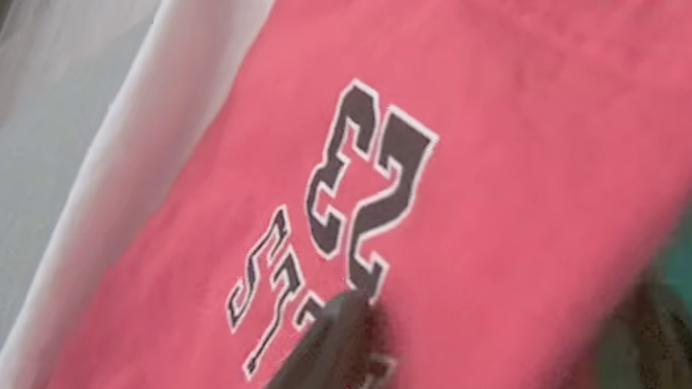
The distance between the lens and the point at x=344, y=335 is 0.098m.
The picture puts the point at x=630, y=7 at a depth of 0.093m.
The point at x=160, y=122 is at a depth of 0.178m.
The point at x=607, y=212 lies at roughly 0.077m from the camera.
